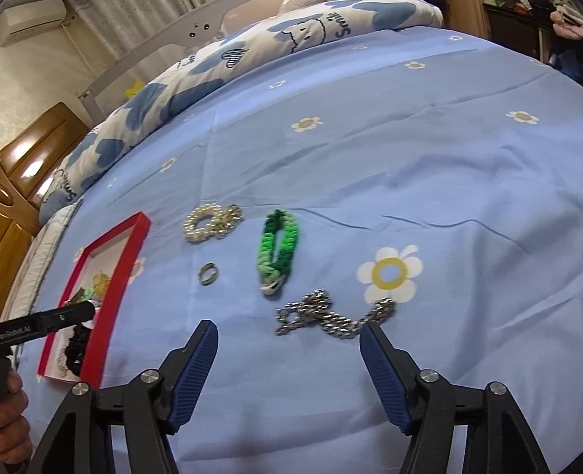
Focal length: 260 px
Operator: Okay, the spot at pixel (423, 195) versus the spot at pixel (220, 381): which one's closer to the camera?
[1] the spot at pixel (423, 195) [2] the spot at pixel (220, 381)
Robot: 2
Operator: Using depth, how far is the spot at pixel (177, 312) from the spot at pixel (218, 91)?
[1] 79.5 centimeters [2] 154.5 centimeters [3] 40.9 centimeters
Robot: 1
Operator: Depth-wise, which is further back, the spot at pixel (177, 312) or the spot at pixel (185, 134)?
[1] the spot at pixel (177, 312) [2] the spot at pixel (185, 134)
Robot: 2
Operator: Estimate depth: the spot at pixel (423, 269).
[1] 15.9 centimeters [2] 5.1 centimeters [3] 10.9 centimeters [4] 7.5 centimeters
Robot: 1
